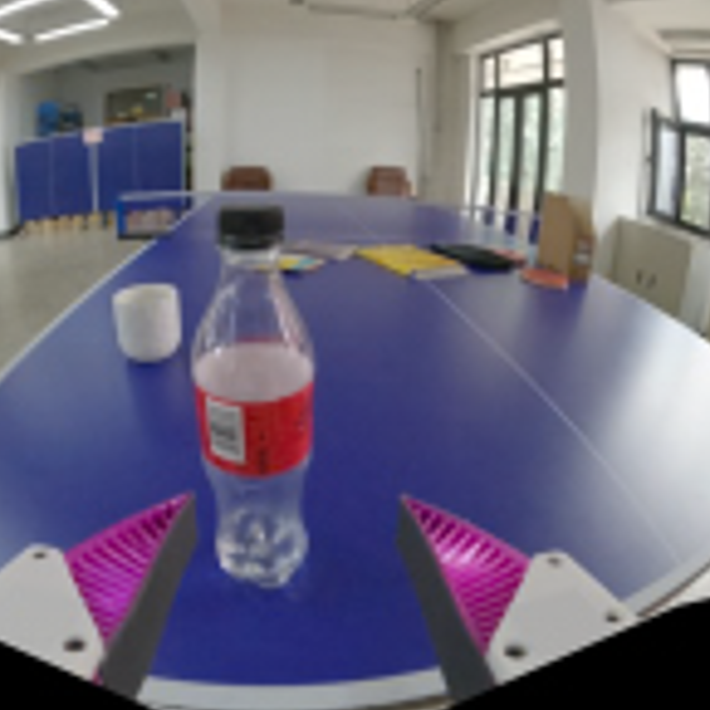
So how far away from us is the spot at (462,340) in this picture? roughly 0.69 m
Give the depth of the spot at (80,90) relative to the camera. roughly 6.29 m
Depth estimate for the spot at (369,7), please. roughly 4.86 m
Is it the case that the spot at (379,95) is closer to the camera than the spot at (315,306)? no
